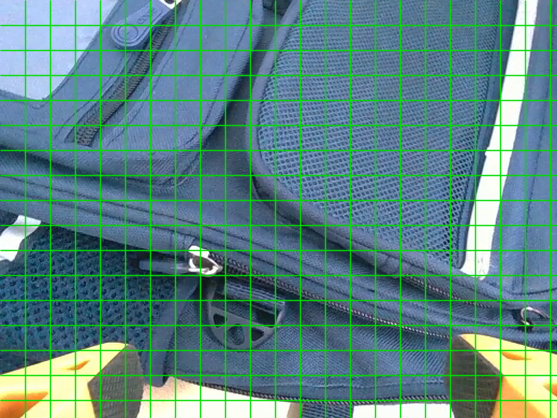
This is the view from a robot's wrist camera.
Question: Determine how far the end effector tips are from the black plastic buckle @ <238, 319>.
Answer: From the fingertips, the distance to the black plastic buckle @ <238, 319> comes to 63 mm.

